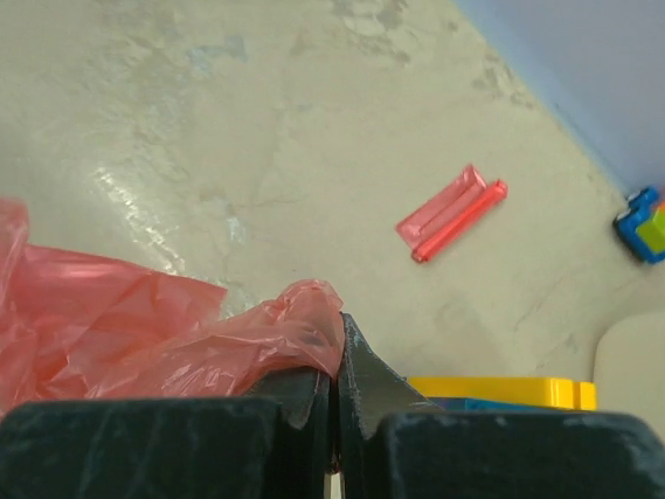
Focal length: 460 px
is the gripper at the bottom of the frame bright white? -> No, the gripper is dark, close to black.
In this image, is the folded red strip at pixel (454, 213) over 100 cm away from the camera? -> No.
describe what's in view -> A dark two-fingered gripper is over a pale, worn surface with crumpled and folded red plastic, a yellow-edged item near the gripper, and a colorful toy-like object at the right edge.
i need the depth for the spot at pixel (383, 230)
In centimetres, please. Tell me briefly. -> 41.3 cm, roughly.
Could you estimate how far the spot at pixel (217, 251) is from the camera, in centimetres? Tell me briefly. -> About 36.8 cm.
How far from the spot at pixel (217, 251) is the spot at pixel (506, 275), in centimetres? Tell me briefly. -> The distance is about 26.5 cm.
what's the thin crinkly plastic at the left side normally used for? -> It looks like a thin plastic bag, normally used for carrying or holding things.
